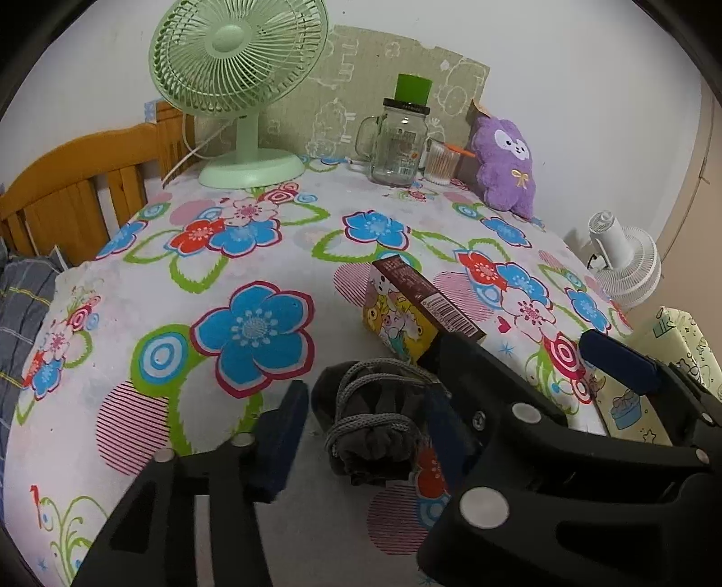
Q: I'd like to know which is nearer the camera: point (313,198) or point (506,352).
A: Point (506,352).
Q: Work out how far point (323,328) is from point (459,236).
A: Approximately 22.0 centimeters.
Q: am i right that point (338,122) is further from camera than point (250,309)
A: Yes.
Q: In three-dimensional space, how far apart are point (506,352) and point (206,510)?
A: Approximately 21.8 centimeters.
